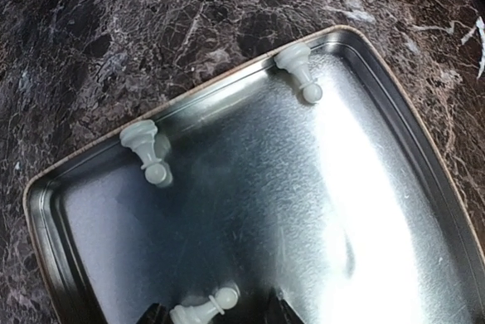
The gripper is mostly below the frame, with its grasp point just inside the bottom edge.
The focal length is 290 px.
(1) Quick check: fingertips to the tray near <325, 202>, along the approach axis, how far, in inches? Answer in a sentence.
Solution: Measured along the approach axis, the fingertips are short of the tray near <325, 202> by 1.0 inches.
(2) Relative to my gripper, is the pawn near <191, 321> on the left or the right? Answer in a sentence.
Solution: Horizontally, the pawn near <191, 321> is offset from the gripper to the left.
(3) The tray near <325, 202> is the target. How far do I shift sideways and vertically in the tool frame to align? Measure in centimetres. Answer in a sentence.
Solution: The in-plane displacement from the gripper axis to the tray near <325, 202> amounts to 4.0 centimetres right and 3.2 centimetres up.
